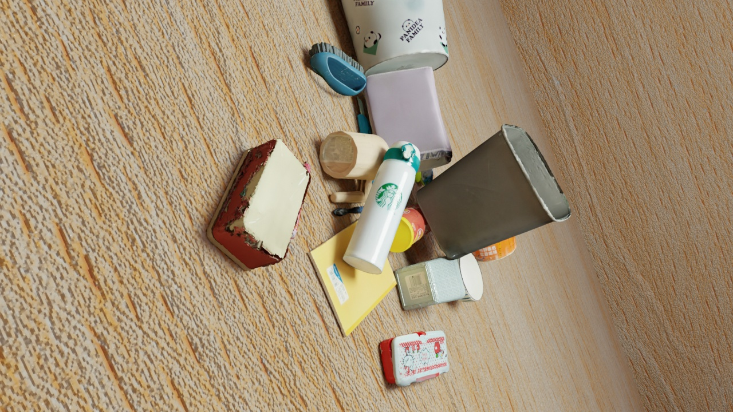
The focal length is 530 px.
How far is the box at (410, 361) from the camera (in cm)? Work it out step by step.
Edges: (382, 364), (447, 350)
True span parallel to the image plane ≈ 11.9 cm
Span in pixels = √((447 - 382)² + (364 - 350)²) = 66 px
Distance = focal length · true span / span in pixels = 530 · 11.9 / 66 = 95.6 cm
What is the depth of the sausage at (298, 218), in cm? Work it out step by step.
Edges: (307, 161), (294, 237)
True span parallel to the image plane ≈ 11.6 cm
Span in pixels = √((307 - 294)² + (237 - 161)²) = 77 px
Distance = focal length · true span / span in pixels = 530 · 11.6 / 77 = 79.8 cm
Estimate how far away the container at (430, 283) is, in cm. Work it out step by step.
Edges: (397, 289), (461, 276)
True span parallel to the image plane ≈ 12.4 cm
Span in pixels = √((461 - 397)² + (289 - 276)²) = 65 px
Distance = focal length · true span / span in pixels = 530 · 12.4 / 65 = 101.1 cm
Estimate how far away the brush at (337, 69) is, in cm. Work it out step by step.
Edges: (312, 45), (361, 91)
True span parallel to the image plane ≈ 12.4 cm
Span in pixels = √((361 - 312)² + (91 - 45)²) = 67 px
Distance = focal length · true span / span in pixels = 530 · 12.4 / 67 = 98.1 cm
